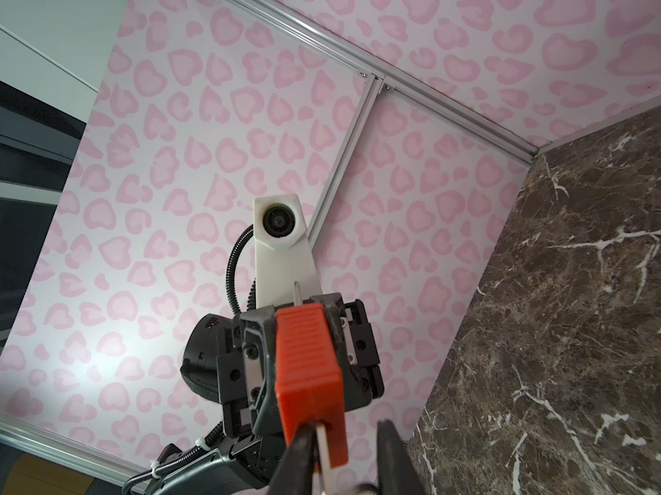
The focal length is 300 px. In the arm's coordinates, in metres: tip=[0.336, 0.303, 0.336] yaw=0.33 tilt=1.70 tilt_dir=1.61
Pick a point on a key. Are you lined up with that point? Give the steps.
Key: pixel (324, 446)
Where the gripper would land if it went straight down: (339, 439)
Error right in the image ≈ -0.004 m
Error up in the image ≈ 0.000 m
Image right, in the arm's axes = (cos(yaw), sin(yaw)) = (cos(0.33), sin(0.33)) = (0.946, 0.324)
Image up, in the arm's axes = (-sin(yaw), cos(yaw)) = (-0.324, 0.946)
Move = error right × image right + error up × image up = -0.004 × (0.946, 0.324) + 0.000 × (-0.324, 0.946) = (-0.004, -0.001) m
Goal = tip + move = (0.336, 0.303) + (-0.004, -0.001) = (0.332, 0.302) m
Length of the move = √((-0.004)² + (-0.001)²) = 0.004 m
Lined up (within 0.02 m)? 0.004 < 0.02, so yes
